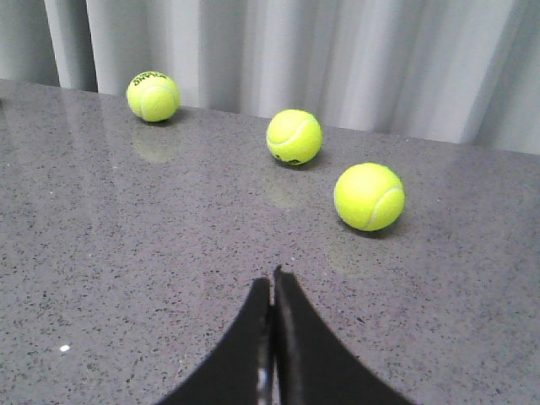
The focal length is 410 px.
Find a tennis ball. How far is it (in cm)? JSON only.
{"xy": [368, 191], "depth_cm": 38.4}
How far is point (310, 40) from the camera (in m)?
0.58
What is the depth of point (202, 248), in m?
0.37
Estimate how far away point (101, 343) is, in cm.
28.6
